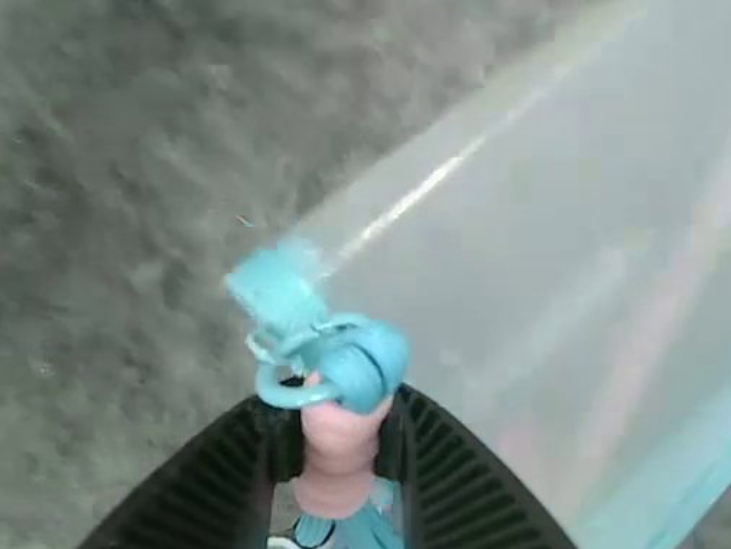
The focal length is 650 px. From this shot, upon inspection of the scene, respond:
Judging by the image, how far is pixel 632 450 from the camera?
20.8cm

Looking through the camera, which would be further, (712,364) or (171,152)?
(712,364)

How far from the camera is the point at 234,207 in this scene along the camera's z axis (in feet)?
0.615

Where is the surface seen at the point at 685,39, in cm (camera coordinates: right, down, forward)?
(9.7, -7.1, 19.8)

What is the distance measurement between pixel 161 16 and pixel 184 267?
0.068 m

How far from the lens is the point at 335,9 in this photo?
0.610 ft

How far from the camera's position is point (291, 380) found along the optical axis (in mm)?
135

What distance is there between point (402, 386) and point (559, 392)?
0.294 feet

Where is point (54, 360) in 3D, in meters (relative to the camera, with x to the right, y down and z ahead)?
(-0.088, 0.024, 0.187)

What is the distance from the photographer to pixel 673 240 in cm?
20.3

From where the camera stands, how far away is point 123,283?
0.612ft

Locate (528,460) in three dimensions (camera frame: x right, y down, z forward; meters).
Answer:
(0.052, 0.059, 0.204)

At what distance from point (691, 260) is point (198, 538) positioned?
0.175 metres

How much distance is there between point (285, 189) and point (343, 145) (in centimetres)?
2.1

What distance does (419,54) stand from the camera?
189 mm

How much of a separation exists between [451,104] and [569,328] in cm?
7.7

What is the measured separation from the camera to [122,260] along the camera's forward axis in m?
0.186

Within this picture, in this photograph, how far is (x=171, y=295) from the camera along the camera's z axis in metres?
0.188

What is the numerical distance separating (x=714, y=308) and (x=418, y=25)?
128mm
